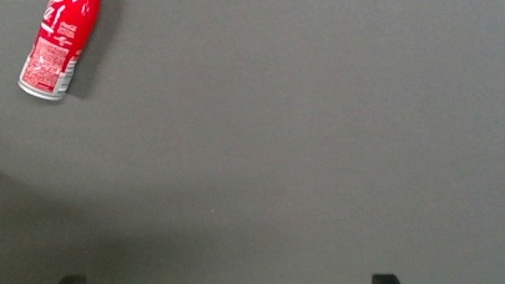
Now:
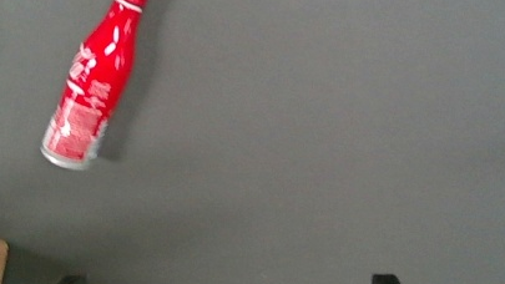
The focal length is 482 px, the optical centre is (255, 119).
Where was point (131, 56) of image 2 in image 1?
[97, 4]
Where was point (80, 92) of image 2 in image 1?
[51, 32]
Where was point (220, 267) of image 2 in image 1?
[173, 199]
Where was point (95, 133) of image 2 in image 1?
[63, 69]
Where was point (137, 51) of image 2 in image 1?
[103, 0]
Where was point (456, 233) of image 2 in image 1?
[388, 179]
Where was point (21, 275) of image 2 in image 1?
[0, 198]
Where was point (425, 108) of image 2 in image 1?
[358, 62]
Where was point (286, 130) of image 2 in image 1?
[232, 76]
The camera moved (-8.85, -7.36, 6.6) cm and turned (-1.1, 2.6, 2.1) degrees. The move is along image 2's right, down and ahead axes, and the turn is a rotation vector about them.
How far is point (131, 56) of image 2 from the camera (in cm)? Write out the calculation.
Match in image 1: (97, 4)
Lens distortion: small
Corrected for the turn = (97, 4) rotated by (1.1, -2.6, -2.1) degrees = (67, -1)
Parallax in x = 67 − 131 = -64 px
Pixels from centre = 67 − 255 = -188 px
Depth = (focal length × move right − pixels from centre × move ahead) / parallax = (482 × (-8.85) − (-188) × 6.6) / (-64) = (-4265.7 − (-1240.8)) / (-64) = -3024.9 / (-64) = 47.3 cm
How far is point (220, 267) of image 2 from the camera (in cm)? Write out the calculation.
Match in image 1: (173, 199)
Lens distortion: small
Corrected for the turn = (173, 199) rotated by (1.1, -2.6, -2.1) degrees = (153, 194)
Parallax in y = 194 − 267 = -73 px
Pixels from centre = 194 − 119 = 75 px
Depth = (focal length × move down − pixels from centre × move ahead) / parallax = (482 × (-7.36) − 75 × 6.6) / (-73) = (-3547.52 − 495) / (-73) = -4042.52 / (-73) = 55.4 cm
